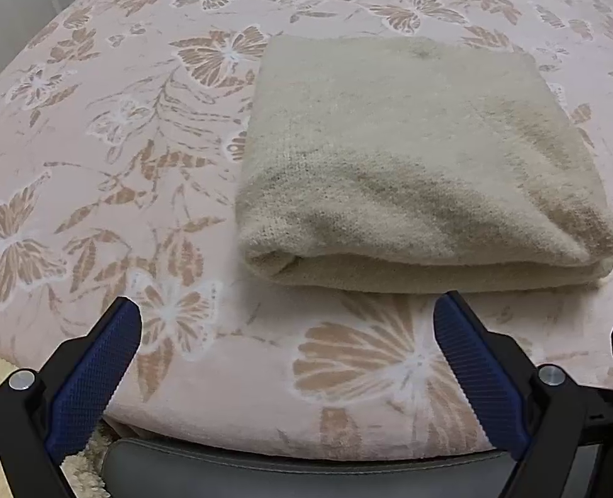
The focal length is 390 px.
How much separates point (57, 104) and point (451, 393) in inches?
19.03

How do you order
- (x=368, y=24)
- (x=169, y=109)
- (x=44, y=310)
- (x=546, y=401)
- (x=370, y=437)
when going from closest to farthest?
(x=546, y=401) < (x=370, y=437) < (x=44, y=310) < (x=169, y=109) < (x=368, y=24)

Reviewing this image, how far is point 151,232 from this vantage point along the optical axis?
0.886 ft

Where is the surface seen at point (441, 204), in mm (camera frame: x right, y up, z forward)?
(70, 22, 192)

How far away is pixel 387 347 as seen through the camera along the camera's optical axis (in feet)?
0.75

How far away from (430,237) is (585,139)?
0.27m

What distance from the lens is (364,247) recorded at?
19.5cm

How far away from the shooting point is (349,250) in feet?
0.65

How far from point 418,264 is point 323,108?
0.11 m

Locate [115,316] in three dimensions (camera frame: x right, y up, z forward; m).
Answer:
(-0.053, -0.021, 0.099)

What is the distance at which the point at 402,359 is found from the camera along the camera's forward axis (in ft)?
0.73

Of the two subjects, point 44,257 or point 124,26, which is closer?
point 44,257

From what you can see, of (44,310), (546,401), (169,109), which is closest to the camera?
(546,401)

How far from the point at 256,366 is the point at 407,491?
127 mm

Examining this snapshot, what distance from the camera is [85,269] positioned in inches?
9.92

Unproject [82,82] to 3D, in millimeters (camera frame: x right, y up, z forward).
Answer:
(-277, 196, 386)

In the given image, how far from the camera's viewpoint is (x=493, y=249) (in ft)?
0.64

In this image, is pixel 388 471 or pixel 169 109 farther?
pixel 169 109

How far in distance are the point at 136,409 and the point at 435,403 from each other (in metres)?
0.18

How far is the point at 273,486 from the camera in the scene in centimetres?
21.4

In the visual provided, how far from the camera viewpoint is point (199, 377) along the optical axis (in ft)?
0.73

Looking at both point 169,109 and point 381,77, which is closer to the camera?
point 381,77

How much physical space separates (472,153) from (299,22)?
350 mm
